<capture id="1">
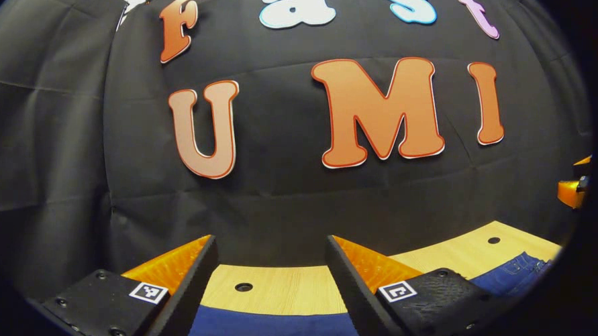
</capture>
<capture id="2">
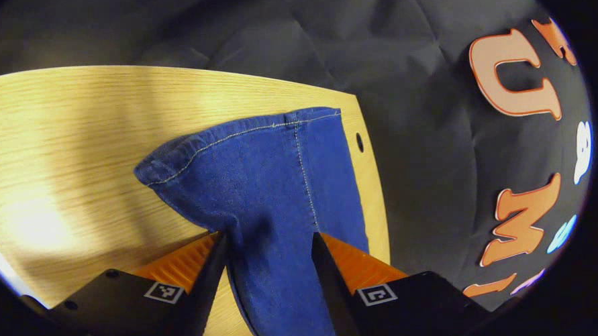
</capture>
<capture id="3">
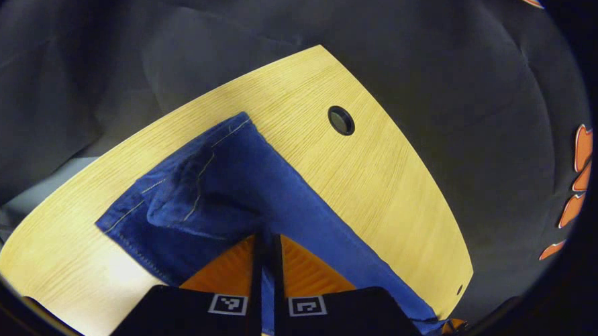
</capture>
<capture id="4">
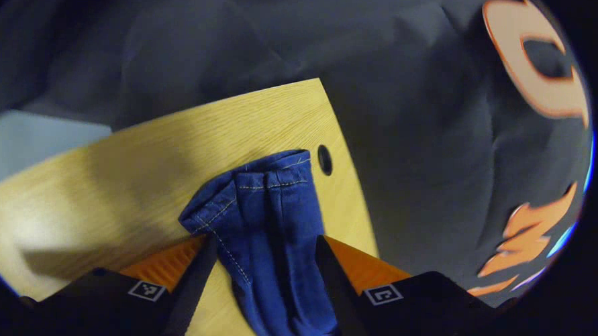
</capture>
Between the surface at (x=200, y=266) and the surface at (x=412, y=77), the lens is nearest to the surface at (x=200, y=266).
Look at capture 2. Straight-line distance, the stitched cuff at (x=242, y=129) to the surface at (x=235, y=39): 24.8 in.
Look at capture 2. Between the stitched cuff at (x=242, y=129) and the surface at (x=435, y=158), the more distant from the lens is the surface at (x=435, y=158).
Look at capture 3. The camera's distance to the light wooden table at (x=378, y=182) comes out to 16.0 in.
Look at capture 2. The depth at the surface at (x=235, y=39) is 23.3 in.
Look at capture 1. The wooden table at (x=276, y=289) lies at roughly 24.3 in from the camera.
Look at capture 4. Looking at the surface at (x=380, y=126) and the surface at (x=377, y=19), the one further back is the surface at (x=380, y=126).
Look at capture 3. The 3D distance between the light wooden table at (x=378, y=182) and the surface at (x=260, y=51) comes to 18.6 in.
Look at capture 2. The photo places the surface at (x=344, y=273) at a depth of 3.8 in.
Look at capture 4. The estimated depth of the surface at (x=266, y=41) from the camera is 14.1 in.
